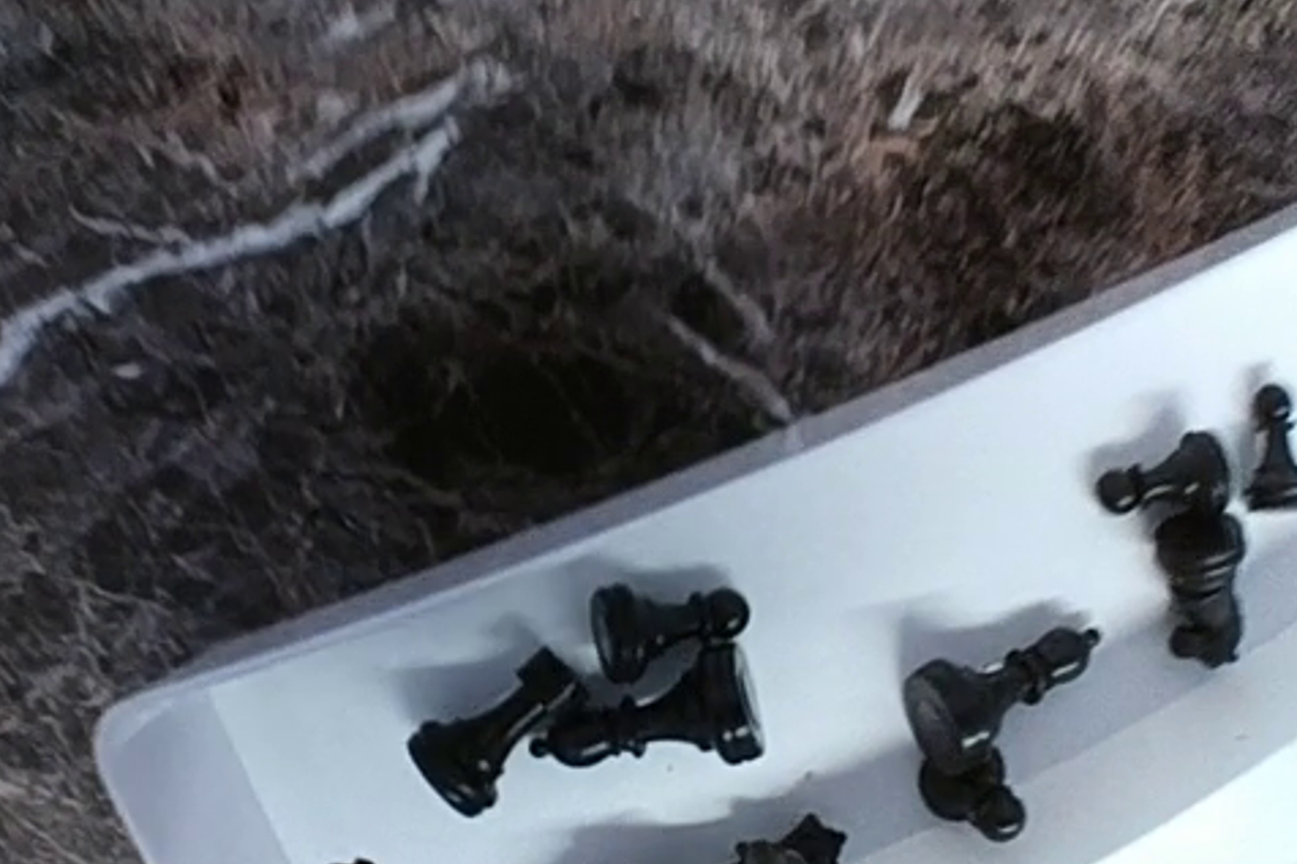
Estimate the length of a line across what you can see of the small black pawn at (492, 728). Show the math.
True size ~ 2.9 cm
Edge pixels: (433, 788), (561, 661)
Size in pixels = sqrt((561 - 433)**2 + (788 - 661)**2) = 180 px
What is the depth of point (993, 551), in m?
0.144
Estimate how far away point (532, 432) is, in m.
0.152
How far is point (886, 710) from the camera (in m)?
0.146
